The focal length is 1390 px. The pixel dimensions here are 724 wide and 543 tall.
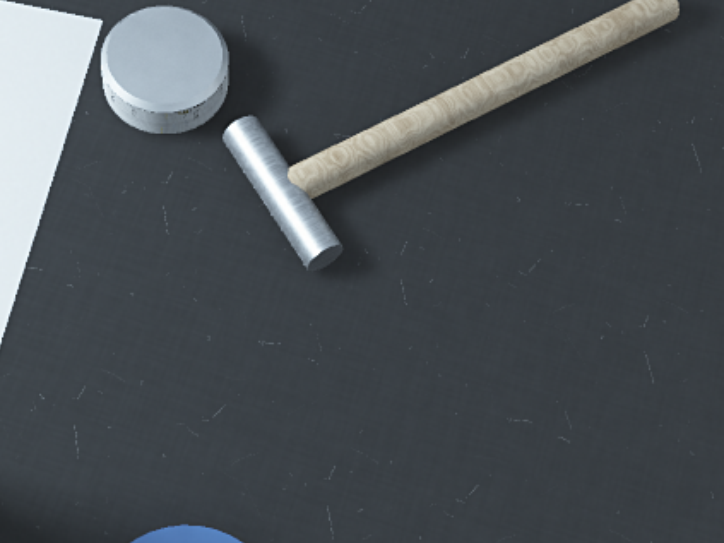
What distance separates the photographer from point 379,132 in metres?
0.927

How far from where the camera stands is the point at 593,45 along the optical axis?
97.8 cm

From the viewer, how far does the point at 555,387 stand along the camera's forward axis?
0.884m

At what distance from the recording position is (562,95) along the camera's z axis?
3.232 feet

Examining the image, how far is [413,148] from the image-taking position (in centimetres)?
94.2

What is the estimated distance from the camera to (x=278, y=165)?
2.978ft

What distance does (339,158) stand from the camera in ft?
3.002
